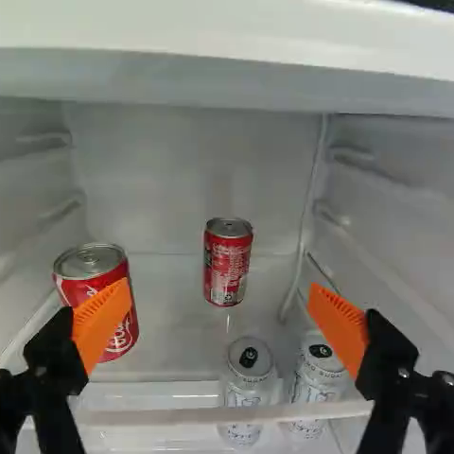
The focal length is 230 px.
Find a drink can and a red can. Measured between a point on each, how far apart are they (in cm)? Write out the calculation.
Drink can: pixel (247, 387), depth: about 22.7 cm
Red can: pixel (228, 236), depth: about 24.3 cm
Gap across the image: about 15.3 cm
Depth gap = 24.3 - 22.7 = 1.6 cm
Distance = sqrt(gap across the image^2 + depth gap^2) = sqrt(15.3^2 + 1.6^2) = 15.4 cm
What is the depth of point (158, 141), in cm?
32.4
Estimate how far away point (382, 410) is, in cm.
8.7
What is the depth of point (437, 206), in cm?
18.5
